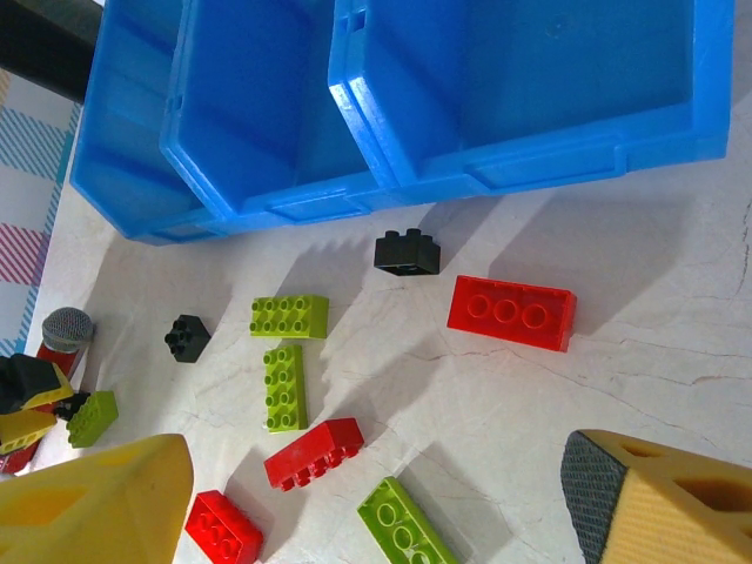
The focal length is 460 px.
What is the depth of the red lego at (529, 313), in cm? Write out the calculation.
Real size ≈ 6.4 cm
Edge pixels: (454, 297), (572, 323)
Size in pixels = sqrt((572 - 454)^2 + (323 - 297)^2) = 121 px
Depth = focal length * real size / size in pixels = 460 * 6.4 / 121 = 24.3 cm
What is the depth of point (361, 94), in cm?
23.0
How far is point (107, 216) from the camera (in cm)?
42.0
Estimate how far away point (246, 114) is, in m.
0.357
